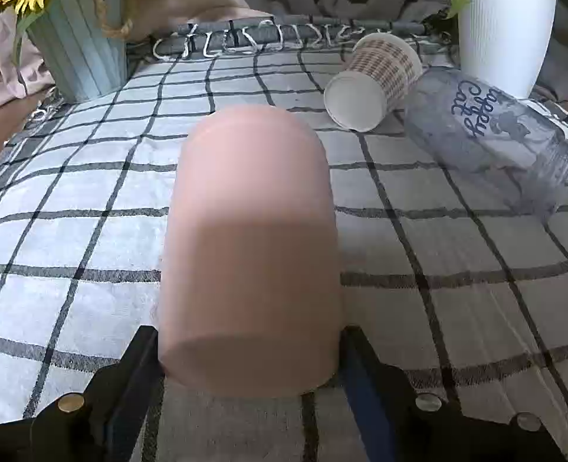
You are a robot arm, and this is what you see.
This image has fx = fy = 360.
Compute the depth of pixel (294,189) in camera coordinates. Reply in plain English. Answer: 0.124m, roughly.
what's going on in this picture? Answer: a gripper is around an upside-down pink cup over a white and black checked cloth, with a couple of other cups lying behind it and planters at the back.
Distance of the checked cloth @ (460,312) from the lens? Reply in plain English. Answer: Close to 0.156m.
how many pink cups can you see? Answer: there's just one pink cup.
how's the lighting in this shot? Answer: soft and a bit dim, with shadow towards the front
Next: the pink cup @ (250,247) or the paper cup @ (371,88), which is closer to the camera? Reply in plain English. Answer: Going with the pink cup.
